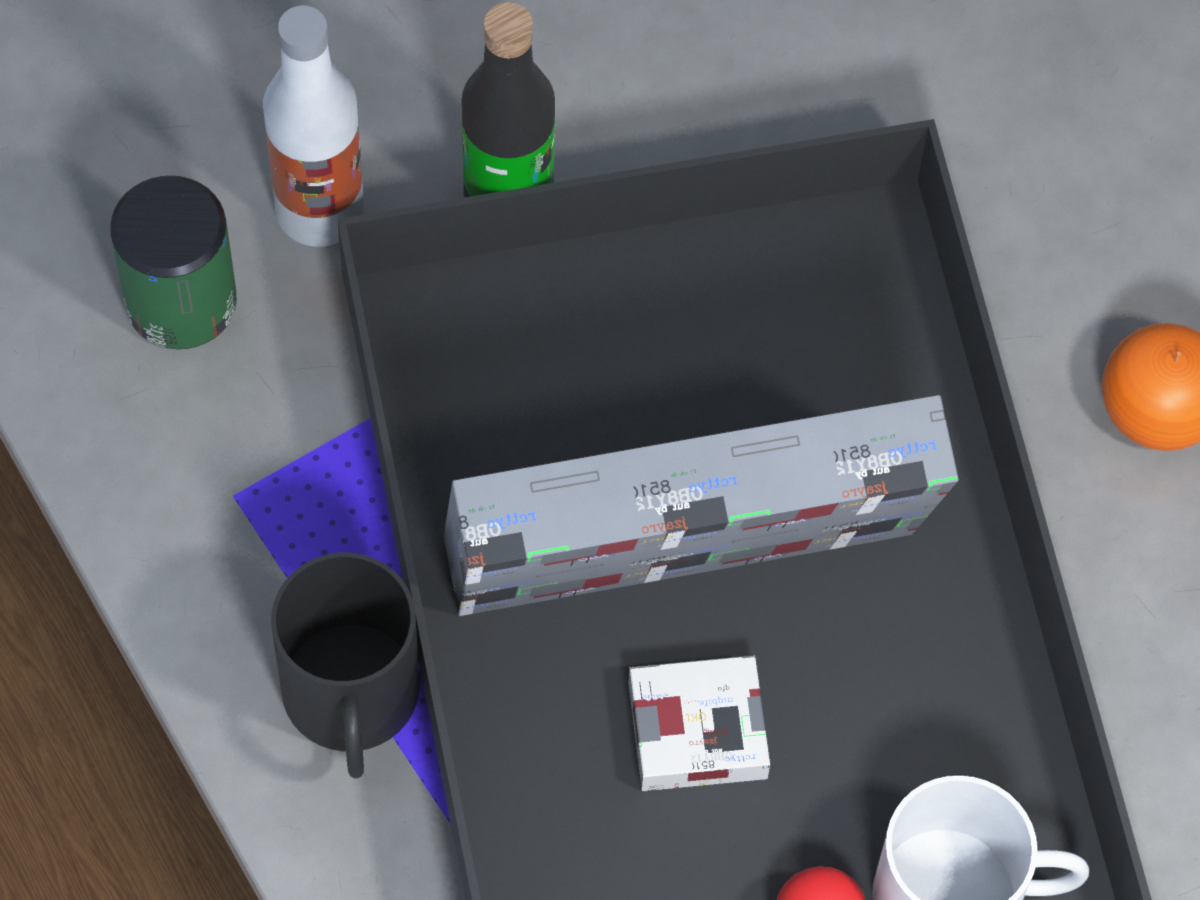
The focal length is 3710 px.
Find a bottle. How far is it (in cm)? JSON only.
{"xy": [507, 110], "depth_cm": 234.9}
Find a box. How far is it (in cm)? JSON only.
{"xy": [696, 505], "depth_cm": 221.1}
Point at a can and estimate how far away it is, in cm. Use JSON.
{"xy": [174, 261], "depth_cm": 235.6}
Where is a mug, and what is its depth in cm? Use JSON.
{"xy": [346, 642], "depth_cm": 236.1}
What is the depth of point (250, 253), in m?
2.48
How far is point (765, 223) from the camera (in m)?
2.50
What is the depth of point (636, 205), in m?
2.47
